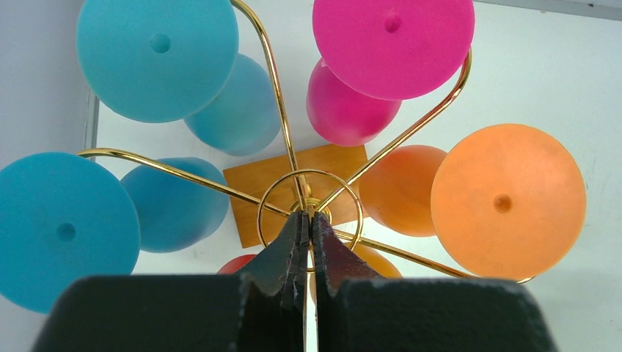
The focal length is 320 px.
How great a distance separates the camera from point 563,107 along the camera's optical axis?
54.5 cm

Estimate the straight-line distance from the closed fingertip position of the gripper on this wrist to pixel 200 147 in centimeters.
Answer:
39.9

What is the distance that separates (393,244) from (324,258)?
457mm

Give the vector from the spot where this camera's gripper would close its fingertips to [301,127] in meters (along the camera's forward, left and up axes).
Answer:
(0.361, 0.021, 0.101)

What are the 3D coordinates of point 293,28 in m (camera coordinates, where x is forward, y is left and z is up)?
(0.511, 0.035, 0.243)

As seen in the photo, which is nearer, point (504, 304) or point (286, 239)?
point (504, 304)

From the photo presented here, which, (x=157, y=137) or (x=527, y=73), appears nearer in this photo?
(x=157, y=137)

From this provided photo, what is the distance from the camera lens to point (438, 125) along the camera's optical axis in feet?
1.74

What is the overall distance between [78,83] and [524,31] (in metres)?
0.72

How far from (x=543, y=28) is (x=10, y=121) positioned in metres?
0.80

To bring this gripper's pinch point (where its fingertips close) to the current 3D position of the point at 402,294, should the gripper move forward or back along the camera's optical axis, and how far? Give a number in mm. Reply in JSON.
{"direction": "back", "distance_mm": 117}

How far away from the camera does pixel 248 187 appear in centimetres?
47.6

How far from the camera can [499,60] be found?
1.761 feet

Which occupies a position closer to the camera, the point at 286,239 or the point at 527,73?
the point at 286,239

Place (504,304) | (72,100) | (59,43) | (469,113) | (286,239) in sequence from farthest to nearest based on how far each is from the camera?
(469,113) → (72,100) → (59,43) → (286,239) → (504,304)

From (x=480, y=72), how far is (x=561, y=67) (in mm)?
149

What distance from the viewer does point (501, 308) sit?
0.103 feet

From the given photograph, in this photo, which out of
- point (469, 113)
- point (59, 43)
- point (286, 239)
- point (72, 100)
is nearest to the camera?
point (286, 239)

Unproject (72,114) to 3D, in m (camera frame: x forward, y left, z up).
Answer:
(0.467, 0.362, 0.097)

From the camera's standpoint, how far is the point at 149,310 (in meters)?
0.03

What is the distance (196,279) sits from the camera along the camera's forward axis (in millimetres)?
34

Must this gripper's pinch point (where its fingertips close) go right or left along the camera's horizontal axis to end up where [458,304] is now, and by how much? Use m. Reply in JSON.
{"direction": "right", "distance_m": 0.016}

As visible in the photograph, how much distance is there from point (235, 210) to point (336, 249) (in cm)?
41.4

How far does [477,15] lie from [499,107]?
0.16m

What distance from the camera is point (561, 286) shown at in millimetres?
547

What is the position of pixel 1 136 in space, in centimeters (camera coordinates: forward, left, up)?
(38.3, 38.2, 5.2)

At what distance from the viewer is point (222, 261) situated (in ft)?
1.66
